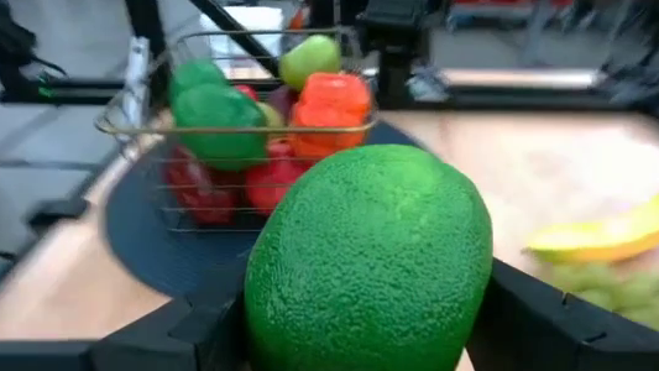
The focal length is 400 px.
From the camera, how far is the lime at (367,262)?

About 6.7 cm.

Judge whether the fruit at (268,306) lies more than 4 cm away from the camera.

Yes.

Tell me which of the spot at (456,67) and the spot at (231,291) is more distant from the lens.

The spot at (456,67) is farther.

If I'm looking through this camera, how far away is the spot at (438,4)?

I'd estimate 364.2 cm.

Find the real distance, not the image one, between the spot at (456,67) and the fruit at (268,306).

That's roughly 328.3 cm.

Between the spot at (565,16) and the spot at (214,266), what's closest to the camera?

I'd say the spot at (214,266).

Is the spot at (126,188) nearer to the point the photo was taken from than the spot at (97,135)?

Yes.

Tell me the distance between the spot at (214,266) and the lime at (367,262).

I'd say 30.1 cm.

